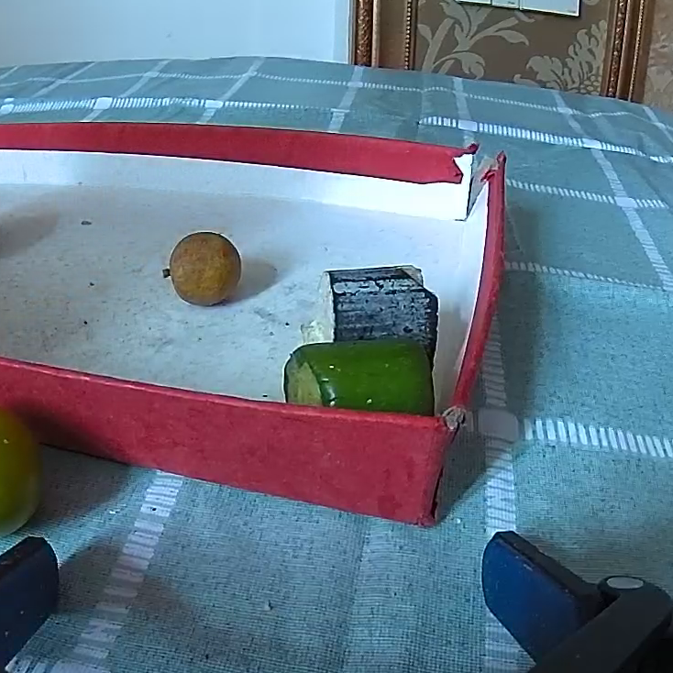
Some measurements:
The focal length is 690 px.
### Do you think the small brown fruit @ column 204, row 269 is too wide for the gripper fingers if they open to 0.41 inches? (Y/N)
Y.

### Tell me: right or left, which way does the small brown fruit @ column 204, row 269 have to move to be centred across the width of the photo?
Right.

